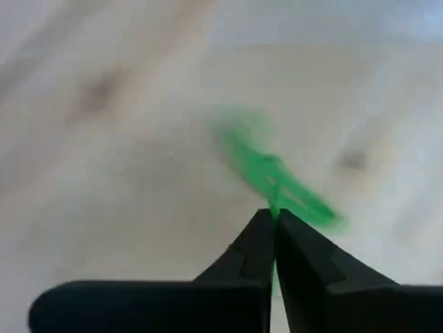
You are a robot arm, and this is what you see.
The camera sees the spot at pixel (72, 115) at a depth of 117 millimetres.
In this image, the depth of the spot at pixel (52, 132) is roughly 115 millimetres.
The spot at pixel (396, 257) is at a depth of 147 millimetres.
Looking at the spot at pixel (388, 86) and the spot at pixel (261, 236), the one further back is the spot at pixel (388, 86).
